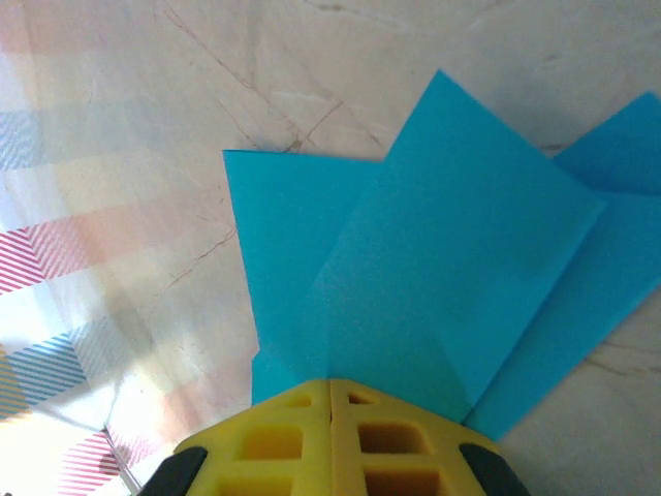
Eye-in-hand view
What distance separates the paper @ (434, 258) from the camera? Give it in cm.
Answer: 5.9 centimetres
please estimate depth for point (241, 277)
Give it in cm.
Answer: 11.2 centimetres
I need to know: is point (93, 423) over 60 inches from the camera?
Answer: nope
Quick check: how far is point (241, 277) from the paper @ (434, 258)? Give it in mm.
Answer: 66 millimetres
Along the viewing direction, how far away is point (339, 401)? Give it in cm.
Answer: 7.8 centimetres
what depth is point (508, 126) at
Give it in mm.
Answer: 47 millimetres
